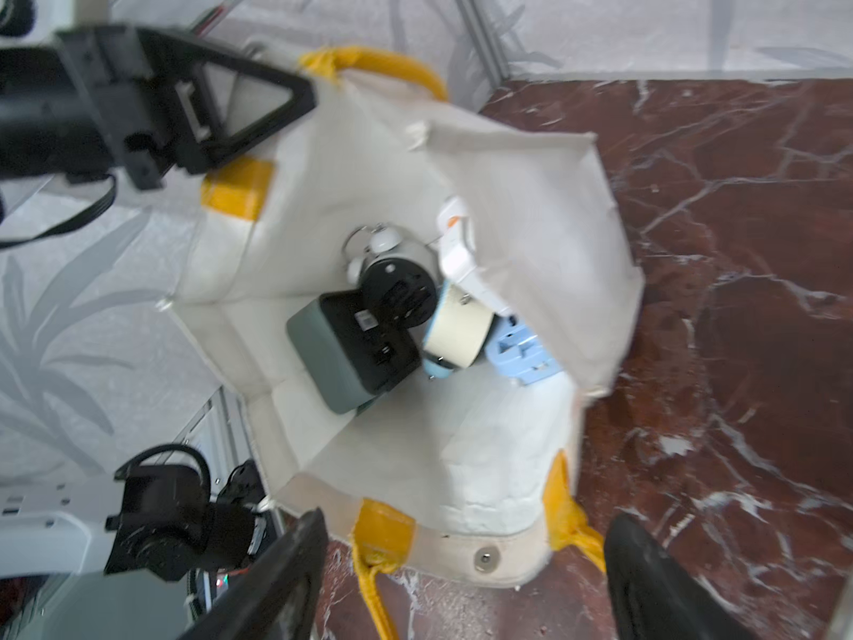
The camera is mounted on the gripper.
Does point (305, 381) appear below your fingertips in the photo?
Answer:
No.
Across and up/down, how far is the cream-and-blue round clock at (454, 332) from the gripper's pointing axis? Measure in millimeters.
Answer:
Left by 10 millimeters, down by 65 millimeters.
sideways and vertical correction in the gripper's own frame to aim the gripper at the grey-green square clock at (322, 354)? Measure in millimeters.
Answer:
Left by 116 millimeters, down by 65 millimeters.
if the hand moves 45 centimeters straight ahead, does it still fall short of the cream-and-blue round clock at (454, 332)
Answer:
No.
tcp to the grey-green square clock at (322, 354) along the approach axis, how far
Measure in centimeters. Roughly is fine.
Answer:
19 centimeters.
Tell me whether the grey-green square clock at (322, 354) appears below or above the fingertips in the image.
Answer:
Above.
